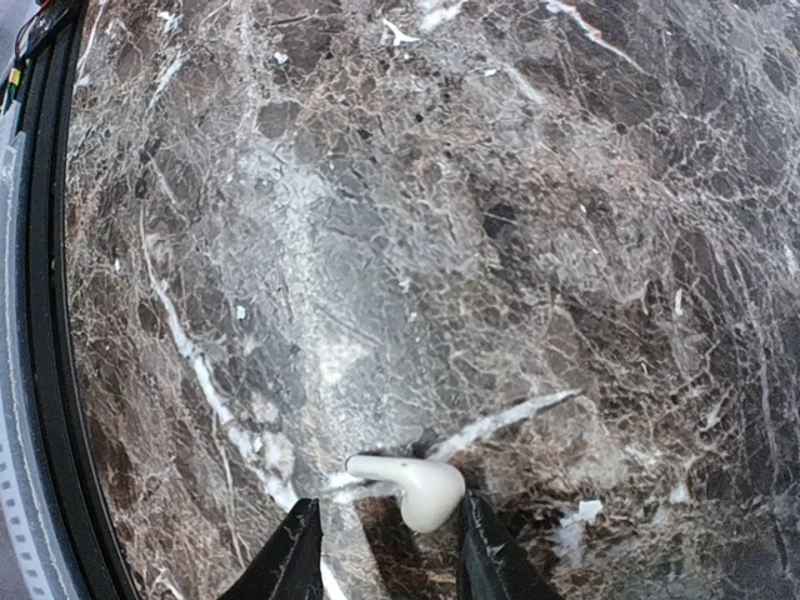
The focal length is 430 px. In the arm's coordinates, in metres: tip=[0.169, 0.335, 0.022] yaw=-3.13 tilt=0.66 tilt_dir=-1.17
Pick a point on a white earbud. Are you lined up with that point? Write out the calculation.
White earbud: at (431, 484)
Spot straight below the gripper: (398, 508)
Error right in the picture ≈ 0.009 m
Error up in the picture ≈ 0.008 m
Picture right, in the arm's axes = (cos(yaw), sin(yaw)) = (cos(-3.13), sin(-3.13)) = (-1.000, -0.012)
Picture up, in the arm's axes = (-sin(yaw), cos(yaw)) = (0.012, -1.000)
Move = error right × picture right + error up × picture up = 0.009 × (-1.000, -0.012) + 0.008 × (0.012, -1.000) = (-0.009, -0.008) m
Target = tip + move = (0.169, 0.335) + (-0.009, -0.008) = (0.160, 0.327) m
Length of the move = √((-0.009)² + (-0.008)²) = 0.012 m
Lined up (within 0.02 m)? 0.012 < 0.02, so yes
